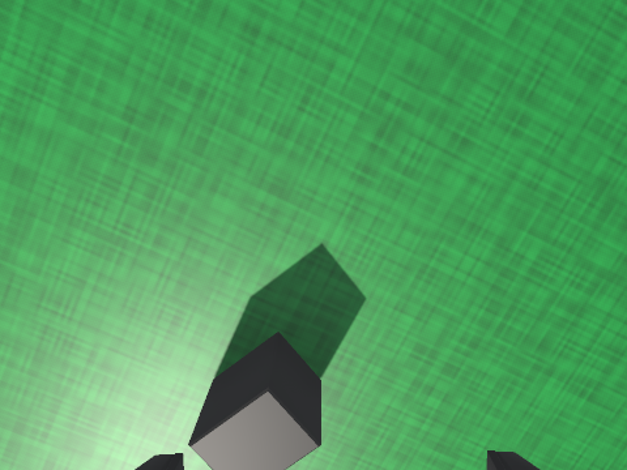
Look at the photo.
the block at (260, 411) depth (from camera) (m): 0.25
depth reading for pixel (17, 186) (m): 0.29
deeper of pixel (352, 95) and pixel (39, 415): pixel (39, 415)
